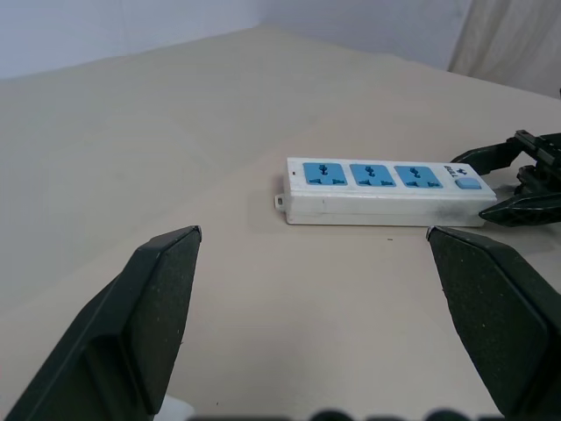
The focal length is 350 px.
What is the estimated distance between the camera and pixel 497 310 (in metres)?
0.071

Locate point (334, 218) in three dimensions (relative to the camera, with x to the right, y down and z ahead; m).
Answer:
(0.044, 0.006, 0.282)

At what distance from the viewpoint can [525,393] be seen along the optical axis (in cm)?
6.4

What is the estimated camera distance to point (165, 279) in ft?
0.242

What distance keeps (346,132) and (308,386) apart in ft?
1.048

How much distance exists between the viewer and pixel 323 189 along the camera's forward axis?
27.2cm

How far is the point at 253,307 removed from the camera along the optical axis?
216 millimetres

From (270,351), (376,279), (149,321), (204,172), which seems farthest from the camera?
(204,172)

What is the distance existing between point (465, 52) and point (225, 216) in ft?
3.936

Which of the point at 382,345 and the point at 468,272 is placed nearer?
the point at 468,272

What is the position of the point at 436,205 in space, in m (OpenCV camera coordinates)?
(0.127, -0.005, 0.282)

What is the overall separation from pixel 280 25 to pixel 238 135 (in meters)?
0.654

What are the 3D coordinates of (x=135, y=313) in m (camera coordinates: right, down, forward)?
(-0.026, 0.018, 0.061)

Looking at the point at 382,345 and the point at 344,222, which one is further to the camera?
the point at 344,222

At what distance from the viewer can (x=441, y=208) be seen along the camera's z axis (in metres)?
0.283

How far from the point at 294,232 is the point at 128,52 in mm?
537

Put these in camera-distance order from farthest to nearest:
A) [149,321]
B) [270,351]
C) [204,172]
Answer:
[204,172], [270,351], [149,321]

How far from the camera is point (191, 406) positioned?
16.8 cm

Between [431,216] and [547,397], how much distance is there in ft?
0.795

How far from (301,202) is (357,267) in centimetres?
6.6

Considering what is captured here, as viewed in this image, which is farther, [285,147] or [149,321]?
[285,147]

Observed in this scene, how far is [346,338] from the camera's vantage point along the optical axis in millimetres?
204

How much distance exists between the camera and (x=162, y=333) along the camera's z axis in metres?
0.072
